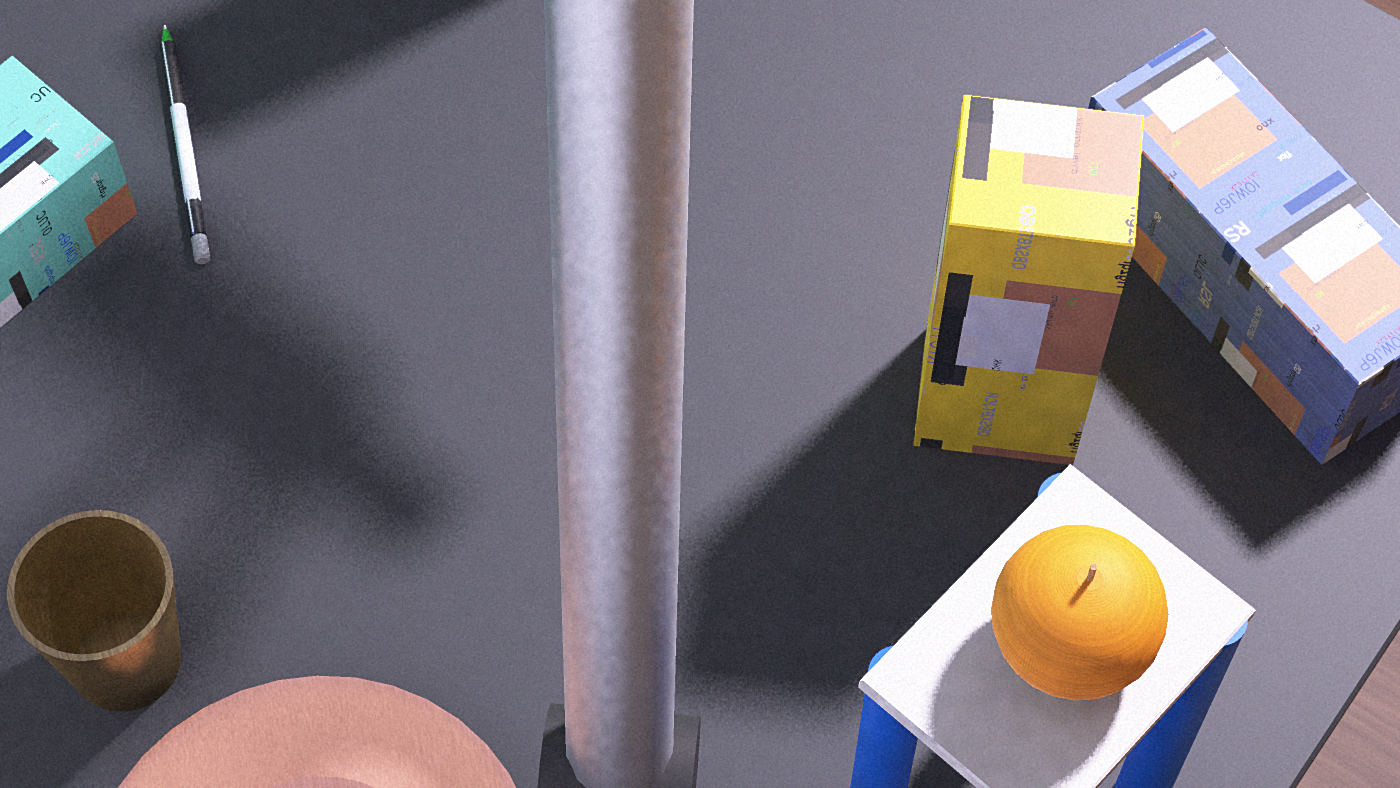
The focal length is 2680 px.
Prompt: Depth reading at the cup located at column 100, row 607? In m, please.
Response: 1.21 m

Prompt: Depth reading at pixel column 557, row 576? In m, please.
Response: 1.23 m

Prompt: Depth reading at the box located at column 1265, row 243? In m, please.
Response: 1.23 m

